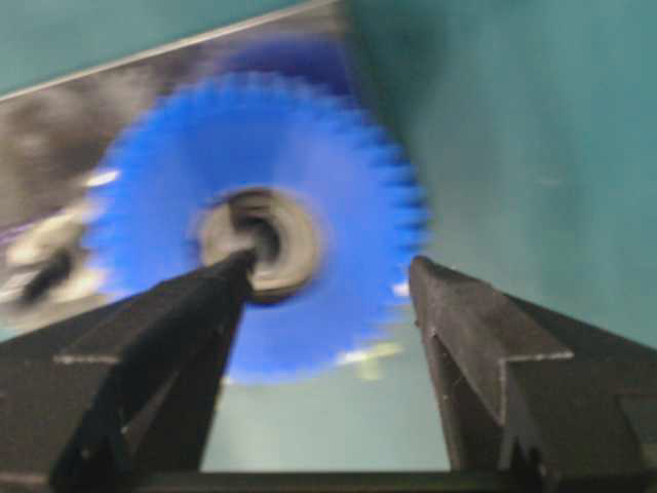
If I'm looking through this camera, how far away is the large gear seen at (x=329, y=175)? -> 17.0cm
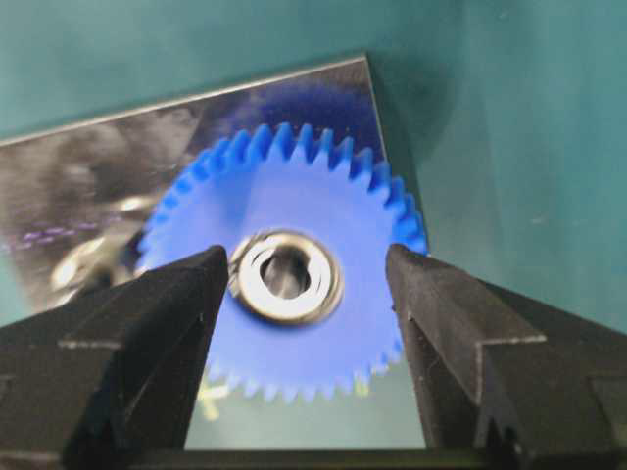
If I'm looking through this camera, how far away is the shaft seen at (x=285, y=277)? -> 18.8cm
